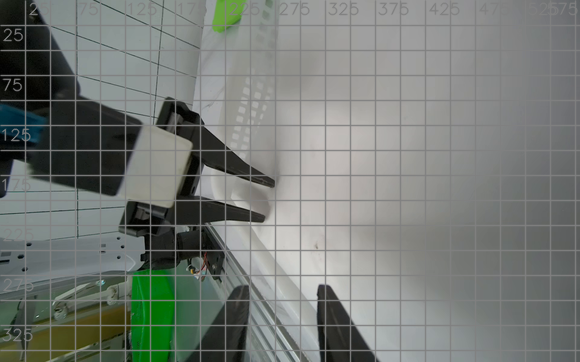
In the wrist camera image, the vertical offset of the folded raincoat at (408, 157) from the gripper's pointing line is 4cm up.
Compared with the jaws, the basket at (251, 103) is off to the left.
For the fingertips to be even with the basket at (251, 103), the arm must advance 18cm.
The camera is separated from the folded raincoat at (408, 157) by 13cm.
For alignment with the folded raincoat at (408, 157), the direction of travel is right.
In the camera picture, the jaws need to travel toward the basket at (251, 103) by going up.
